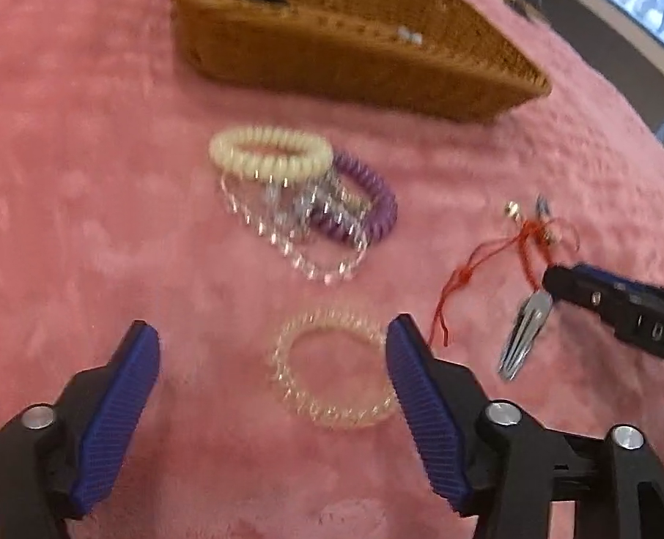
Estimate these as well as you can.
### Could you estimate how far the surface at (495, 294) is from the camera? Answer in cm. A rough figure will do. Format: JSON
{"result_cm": 22}

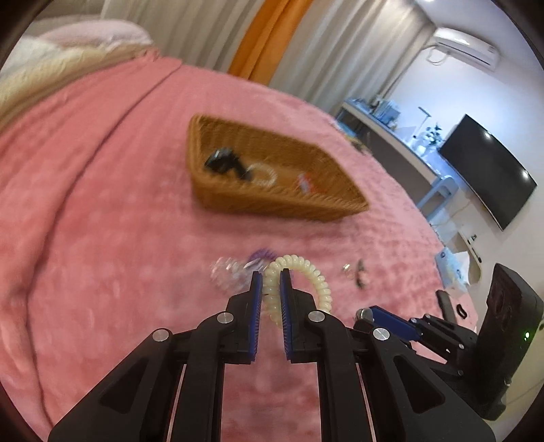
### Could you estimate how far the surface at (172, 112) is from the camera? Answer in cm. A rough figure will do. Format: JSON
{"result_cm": 38}

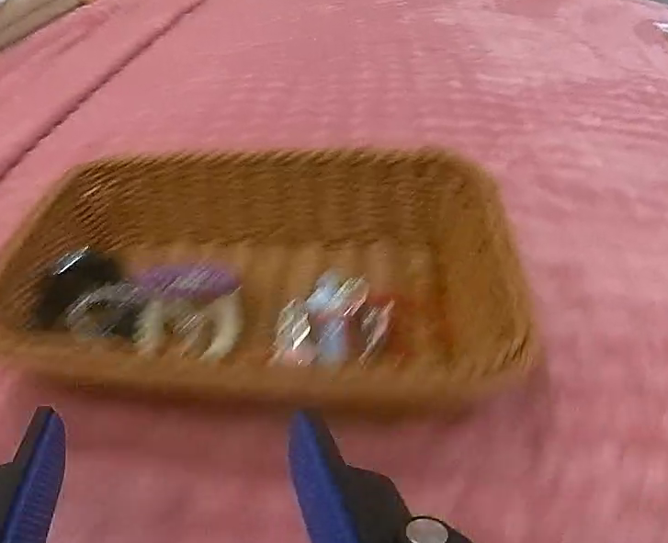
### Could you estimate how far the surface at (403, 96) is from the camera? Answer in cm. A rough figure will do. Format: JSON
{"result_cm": 58}

